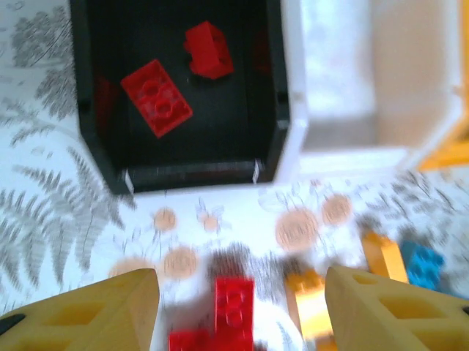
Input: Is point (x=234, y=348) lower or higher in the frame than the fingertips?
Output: lower
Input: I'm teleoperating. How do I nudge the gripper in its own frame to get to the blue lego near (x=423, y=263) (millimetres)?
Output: right: 167 millimetres, down: 111 millimetres and forward: 127 millimetres
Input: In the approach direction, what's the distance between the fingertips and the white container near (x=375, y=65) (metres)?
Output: roughly 0.200 metres
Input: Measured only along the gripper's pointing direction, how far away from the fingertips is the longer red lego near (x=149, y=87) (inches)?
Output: roughly 5.9 inches
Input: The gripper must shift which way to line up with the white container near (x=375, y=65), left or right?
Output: right
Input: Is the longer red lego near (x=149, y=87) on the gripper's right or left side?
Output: left
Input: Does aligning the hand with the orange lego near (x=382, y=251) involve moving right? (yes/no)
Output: yes
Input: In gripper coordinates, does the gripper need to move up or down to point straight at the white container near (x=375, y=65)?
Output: up
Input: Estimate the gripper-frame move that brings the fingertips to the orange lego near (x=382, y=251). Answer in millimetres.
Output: right: 119 millimetres, down: 89 millimetres and forward: 117 millimetres
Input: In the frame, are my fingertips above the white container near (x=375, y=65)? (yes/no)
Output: no
